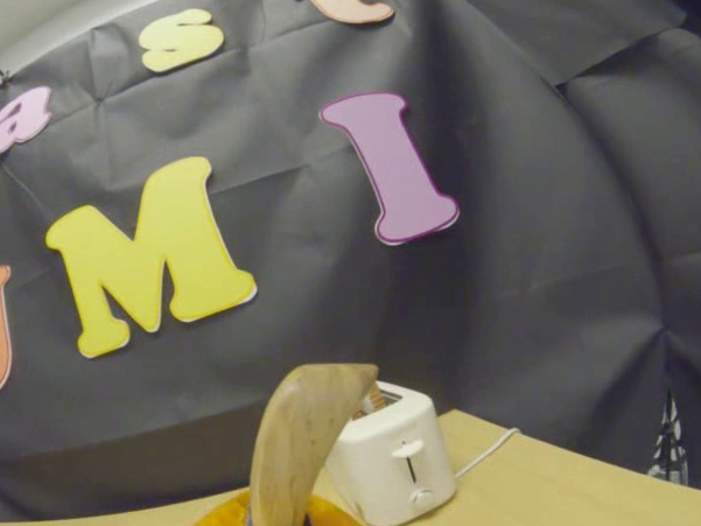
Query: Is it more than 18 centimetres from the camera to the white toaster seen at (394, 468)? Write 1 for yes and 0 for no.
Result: 1
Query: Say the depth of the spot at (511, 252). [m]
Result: 0.629 metres
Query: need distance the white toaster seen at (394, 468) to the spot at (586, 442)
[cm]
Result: 54.9 centimetres
